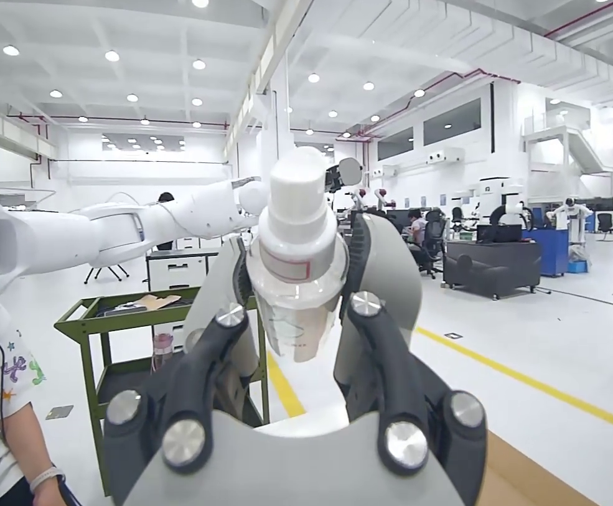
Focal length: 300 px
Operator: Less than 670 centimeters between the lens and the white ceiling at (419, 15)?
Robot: yes
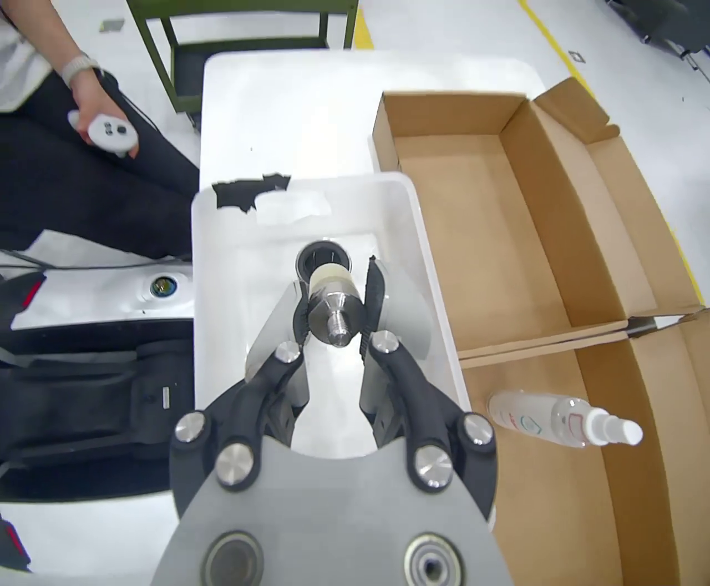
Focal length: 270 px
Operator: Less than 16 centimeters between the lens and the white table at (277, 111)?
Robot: no
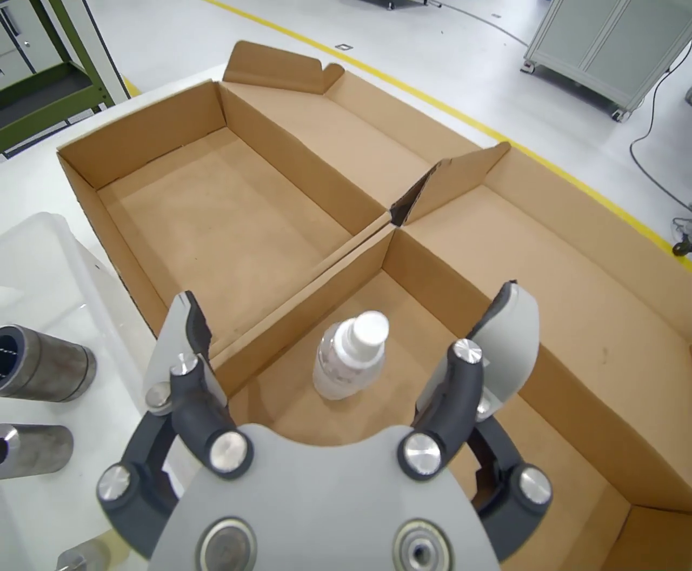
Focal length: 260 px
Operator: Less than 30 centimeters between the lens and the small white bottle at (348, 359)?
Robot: yes
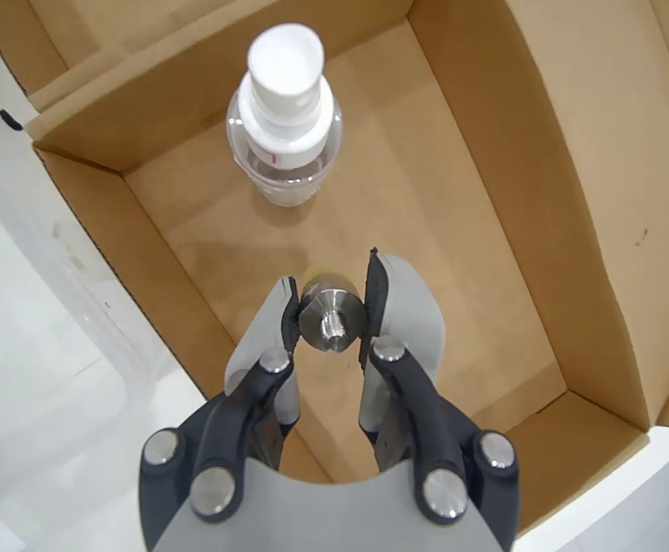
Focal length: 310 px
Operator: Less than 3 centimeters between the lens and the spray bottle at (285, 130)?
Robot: no
